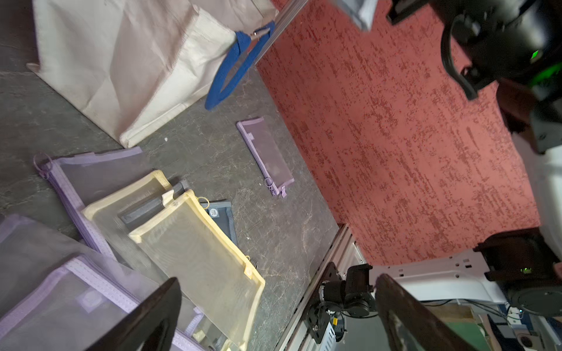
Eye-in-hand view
- Euclidean distance, fingertips → the bag @ (131,57)?
[a] 24.5 inches [b] 11.9 inches
- [b]
